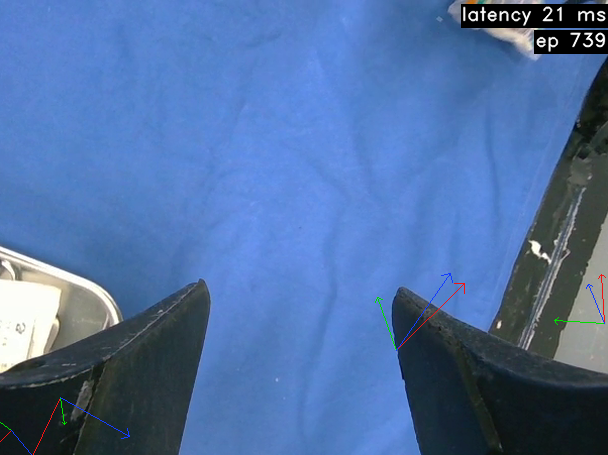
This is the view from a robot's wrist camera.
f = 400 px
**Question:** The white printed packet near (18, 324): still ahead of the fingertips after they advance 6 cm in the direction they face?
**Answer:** no

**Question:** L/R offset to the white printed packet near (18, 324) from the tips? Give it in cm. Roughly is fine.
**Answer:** left: 16 cm

